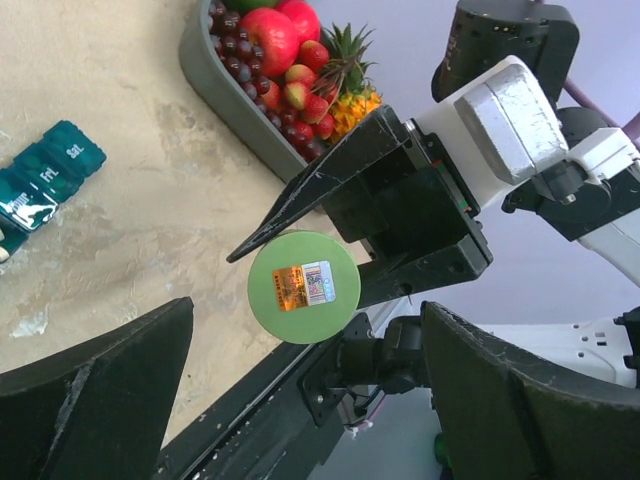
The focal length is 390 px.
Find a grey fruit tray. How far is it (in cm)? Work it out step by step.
Position in the image: (207, 75)
Opposite edges: (187, 22), (281, 178)
Span in pixels = √((281 - 187)² + (178 - 22)²) = 182 px
Real span ≈ 20.4 cm
Distance = focal length × real span / span in pixels = 390 × 20.4 / 182 = 43.7 cm
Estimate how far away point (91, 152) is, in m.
0.299
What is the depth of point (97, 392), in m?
0.085
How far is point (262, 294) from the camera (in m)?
0.167
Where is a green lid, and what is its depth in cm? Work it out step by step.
Position in the image: (303, 289)
Opposite edges: (248, 287), (360, 287)
Span in pixels = 360 - 248 = 112 px
Real span ≈ 4.9 cm
Distance = focal length × real span / span in pixels = 390 × 4.9 / 112 = 17.1 cm
